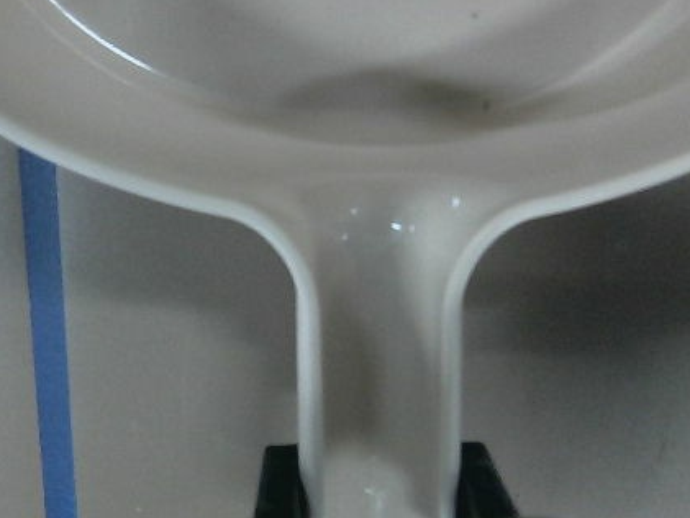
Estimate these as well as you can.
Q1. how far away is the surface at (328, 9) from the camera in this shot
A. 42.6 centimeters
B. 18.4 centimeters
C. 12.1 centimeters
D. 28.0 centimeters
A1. B

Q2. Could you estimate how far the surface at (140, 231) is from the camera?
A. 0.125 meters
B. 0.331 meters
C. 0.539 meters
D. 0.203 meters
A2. D

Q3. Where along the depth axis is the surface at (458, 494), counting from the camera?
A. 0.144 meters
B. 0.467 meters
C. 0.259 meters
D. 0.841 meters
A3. A

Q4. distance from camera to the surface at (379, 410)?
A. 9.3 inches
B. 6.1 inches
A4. B

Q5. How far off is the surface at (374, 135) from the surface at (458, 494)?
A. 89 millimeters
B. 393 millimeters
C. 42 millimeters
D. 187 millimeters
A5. A

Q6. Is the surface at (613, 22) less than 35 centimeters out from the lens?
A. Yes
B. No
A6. A

